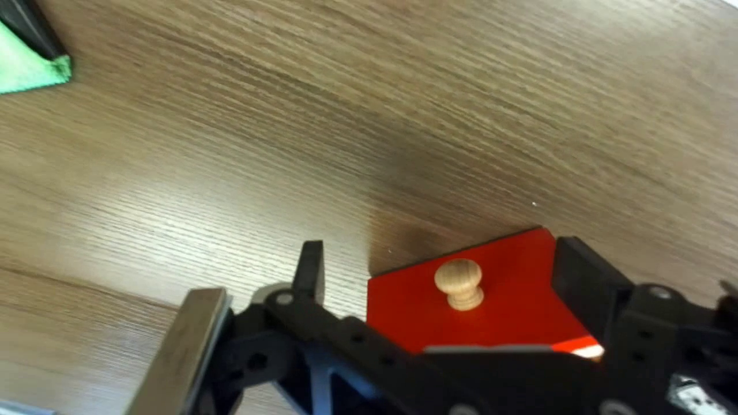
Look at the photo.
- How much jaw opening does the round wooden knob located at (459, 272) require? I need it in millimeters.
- I'd estimate 21 mm.
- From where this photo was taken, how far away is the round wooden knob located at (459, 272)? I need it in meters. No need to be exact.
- Estimated at 0.22 m.
